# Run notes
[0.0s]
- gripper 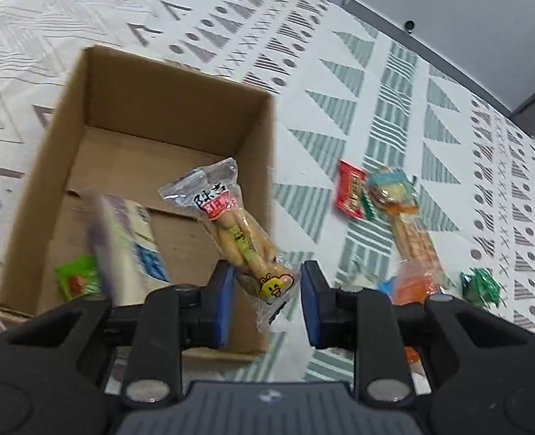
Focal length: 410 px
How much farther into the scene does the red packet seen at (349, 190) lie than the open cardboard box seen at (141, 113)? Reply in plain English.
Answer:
Looks like 104 mm.
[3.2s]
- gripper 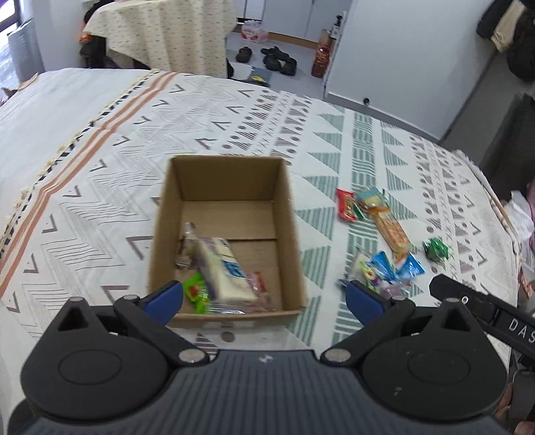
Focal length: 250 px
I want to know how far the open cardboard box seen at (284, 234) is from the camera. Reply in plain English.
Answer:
Roughly 313 mm.
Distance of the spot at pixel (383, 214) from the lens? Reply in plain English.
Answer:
It's roughly 407 mm from the lens.
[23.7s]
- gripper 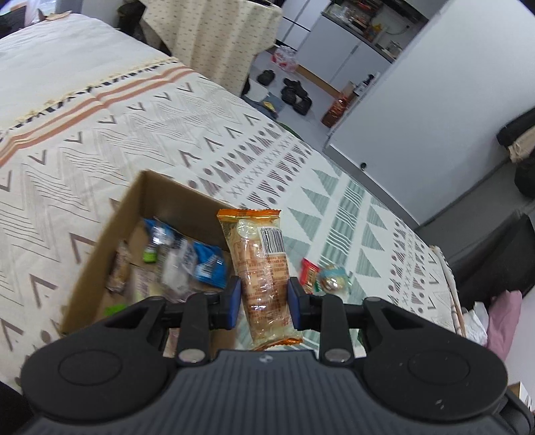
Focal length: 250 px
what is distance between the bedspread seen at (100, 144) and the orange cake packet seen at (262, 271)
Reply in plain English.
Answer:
My estimate is 400 mm.
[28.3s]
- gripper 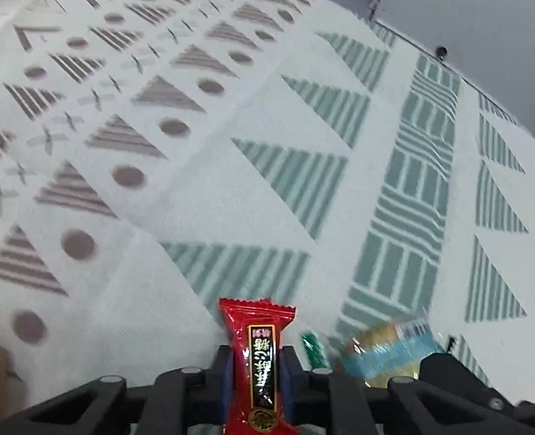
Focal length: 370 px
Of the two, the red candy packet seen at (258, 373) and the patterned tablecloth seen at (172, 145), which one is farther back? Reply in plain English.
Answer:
The patterned tablecloth, I'd say.
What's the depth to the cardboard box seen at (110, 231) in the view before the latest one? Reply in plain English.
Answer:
That's 217 mm.
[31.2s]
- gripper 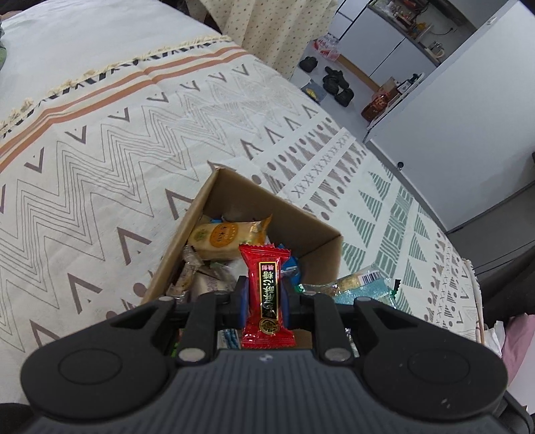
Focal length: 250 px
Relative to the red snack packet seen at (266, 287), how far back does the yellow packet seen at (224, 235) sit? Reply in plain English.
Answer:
Just about 99 mm.
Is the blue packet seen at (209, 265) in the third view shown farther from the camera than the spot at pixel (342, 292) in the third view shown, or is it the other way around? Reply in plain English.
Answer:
The spot at pixel (342, 292) in the third view shown is the farther one.
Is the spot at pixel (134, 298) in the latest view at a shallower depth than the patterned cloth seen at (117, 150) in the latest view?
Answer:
Yes
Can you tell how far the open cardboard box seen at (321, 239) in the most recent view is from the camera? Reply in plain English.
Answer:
Close to 281 mm.
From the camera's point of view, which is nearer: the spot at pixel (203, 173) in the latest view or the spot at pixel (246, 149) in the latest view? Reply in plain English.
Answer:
Pretty sure it's the spot at pixel (203, 173) in the latest view.
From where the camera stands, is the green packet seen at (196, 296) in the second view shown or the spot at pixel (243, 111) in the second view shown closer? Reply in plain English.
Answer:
That's the green packet seen at (196, 296) in the second view shown.
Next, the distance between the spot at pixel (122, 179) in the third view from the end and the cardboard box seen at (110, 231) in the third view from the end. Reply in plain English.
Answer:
About 165 mm apart.
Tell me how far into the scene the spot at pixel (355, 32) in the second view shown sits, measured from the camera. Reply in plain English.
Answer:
That's 1104 mm.
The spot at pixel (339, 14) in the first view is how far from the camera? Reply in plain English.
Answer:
620 mm.
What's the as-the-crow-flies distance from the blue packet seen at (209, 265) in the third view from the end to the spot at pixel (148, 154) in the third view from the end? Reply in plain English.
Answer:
Roughly 240 mm.
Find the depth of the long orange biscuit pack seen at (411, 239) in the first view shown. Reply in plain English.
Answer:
The camera is 418 mm from the long orange biscuit pack seen at (411, 239) in the first view shown.
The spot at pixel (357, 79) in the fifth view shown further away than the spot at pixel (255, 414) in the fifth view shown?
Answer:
Yes
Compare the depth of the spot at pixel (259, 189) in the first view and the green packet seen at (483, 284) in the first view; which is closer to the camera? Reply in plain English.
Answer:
That would be the spot at pixel (259, 189) in the first view.
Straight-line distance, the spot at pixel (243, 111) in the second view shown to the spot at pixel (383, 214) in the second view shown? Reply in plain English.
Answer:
Around 405 mm, point to point.
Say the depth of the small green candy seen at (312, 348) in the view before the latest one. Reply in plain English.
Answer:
About 165 mm from the camera.
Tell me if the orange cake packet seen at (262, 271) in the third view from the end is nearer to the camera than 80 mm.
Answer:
No
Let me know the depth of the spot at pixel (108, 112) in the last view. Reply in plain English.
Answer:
Its depth is about 322 mm.
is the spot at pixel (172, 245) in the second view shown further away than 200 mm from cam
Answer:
Yes
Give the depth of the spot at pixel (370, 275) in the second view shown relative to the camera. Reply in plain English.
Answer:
It's 311 mm away.
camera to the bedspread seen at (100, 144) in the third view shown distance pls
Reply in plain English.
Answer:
It's roughly 360 mm from the lens.
